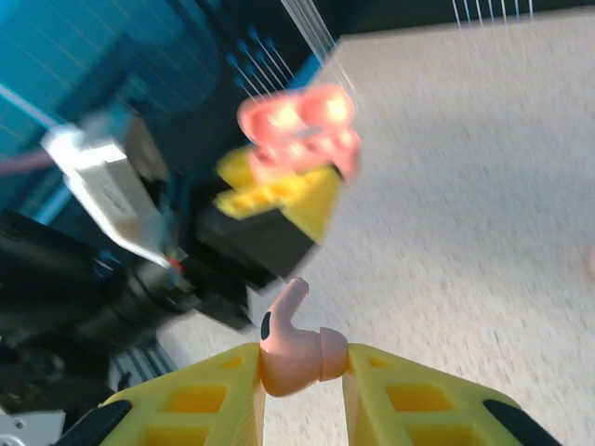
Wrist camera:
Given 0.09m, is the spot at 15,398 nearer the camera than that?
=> no
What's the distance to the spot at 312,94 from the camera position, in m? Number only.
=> 0.192
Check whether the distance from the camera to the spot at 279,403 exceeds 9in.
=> yes
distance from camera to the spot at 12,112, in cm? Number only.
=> 53.4
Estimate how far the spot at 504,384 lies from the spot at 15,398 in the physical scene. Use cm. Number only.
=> 37.1
